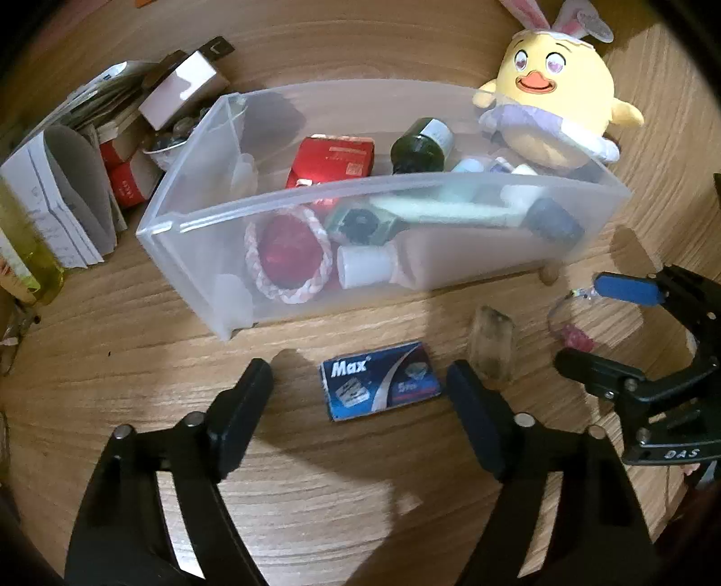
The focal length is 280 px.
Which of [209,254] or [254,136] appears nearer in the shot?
[209,254]

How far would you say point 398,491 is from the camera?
9.2 cm

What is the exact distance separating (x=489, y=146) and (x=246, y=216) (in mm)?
273

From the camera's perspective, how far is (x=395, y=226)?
9.9 cm

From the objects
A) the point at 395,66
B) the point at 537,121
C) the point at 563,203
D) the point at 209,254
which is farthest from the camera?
the point at 395,66

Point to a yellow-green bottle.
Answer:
[27, 253]

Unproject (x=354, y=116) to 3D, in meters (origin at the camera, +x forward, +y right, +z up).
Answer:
(0.197, -0.005, 0.145)

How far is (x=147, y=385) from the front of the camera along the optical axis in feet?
0.37

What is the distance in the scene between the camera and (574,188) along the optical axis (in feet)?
0.32

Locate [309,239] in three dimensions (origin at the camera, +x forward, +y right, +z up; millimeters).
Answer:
(94, -17, 18)

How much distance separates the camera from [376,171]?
209 millimetres

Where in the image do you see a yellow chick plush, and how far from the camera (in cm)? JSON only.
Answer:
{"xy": [554, 117], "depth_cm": 16.9}

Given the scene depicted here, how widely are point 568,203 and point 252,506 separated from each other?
20.5cm

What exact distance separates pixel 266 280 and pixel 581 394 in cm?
17.4

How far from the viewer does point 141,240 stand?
67 millimetres

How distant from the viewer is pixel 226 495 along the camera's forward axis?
8.6cm

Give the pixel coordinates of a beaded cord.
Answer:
(575, 336)

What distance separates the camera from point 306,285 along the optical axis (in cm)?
11.7

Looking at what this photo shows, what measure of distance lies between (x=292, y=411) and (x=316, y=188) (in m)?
0.09

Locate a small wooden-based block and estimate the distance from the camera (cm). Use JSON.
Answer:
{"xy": [491, 347], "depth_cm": 12.1}

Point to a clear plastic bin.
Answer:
(406, 280)

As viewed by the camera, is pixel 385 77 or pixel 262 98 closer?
pixel 262 98
